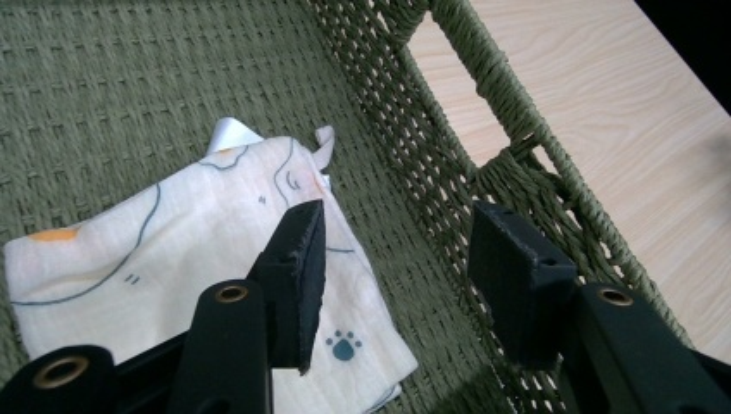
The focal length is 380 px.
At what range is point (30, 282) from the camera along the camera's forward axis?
0.505 feet

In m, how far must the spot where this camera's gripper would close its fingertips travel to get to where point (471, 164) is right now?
0.095

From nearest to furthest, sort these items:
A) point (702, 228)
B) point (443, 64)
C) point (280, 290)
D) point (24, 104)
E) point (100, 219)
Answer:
1. point (280, 290)
2. point (100, 219)
3. point (24, 104)
4. point (443, 64)
5. point (702, 228)

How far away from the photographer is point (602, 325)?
6.0 centimetres

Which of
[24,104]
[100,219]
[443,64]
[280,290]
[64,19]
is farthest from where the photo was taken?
[443,64]

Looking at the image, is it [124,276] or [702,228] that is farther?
[702,228]

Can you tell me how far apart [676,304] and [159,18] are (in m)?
0.452

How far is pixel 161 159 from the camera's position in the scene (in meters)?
0.211

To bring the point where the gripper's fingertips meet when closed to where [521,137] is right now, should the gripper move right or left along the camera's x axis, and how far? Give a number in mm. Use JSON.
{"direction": "right", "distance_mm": 56}

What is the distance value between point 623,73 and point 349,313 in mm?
450

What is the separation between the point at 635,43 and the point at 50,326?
630mm

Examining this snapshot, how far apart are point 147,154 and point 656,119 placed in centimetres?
50.1

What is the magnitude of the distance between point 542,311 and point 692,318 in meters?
0.342

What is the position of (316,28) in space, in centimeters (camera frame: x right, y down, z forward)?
(-3.8, -13.8, 28.9)

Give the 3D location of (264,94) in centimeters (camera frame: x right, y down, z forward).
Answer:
(-6.8, -7.6, 25.1)

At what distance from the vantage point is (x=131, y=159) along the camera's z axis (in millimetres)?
206

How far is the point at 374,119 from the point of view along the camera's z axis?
0.260 metres

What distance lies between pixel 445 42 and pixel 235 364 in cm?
34.8

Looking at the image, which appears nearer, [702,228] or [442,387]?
[442,387]

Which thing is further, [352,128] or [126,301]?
[352,128]

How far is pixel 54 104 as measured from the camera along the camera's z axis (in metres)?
0.202

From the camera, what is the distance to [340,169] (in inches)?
9.71

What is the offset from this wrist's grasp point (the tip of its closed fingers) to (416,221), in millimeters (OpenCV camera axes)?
(24, 2, 136)

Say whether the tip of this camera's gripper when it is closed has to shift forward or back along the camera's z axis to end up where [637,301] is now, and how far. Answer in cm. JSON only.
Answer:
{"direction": "back", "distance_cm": 4.8}

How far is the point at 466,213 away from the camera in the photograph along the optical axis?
207 millimetres

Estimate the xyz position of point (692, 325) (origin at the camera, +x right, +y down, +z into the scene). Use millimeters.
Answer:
(269, 97, 306)

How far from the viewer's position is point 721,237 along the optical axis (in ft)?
1.213
